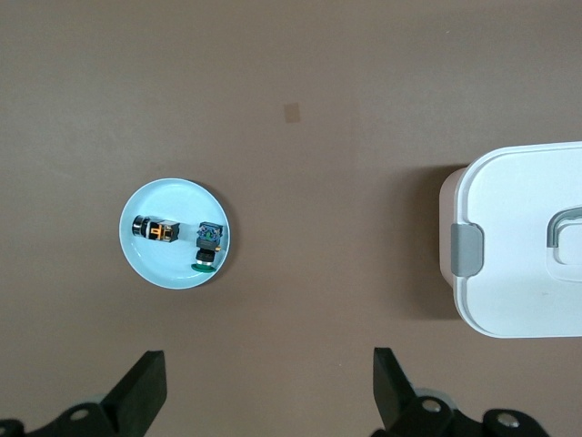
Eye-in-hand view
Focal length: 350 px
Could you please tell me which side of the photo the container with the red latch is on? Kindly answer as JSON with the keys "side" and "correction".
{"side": "right", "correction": "The latch is grey, not red."}
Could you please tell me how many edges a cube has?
Twelve edges
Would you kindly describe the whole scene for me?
A plain brownish surface is seen from above, with a round light blue plate on the left holding two small dark objects that have some colourful parts. On the right, partly out of view, is a white-lidded container with a grey latch and handle. Black gripper parts reach in along the bottom edge.
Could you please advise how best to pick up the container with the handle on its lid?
Lift it from underneath, keeping it level.
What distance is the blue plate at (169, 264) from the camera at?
Approximately 59.9 centimetres
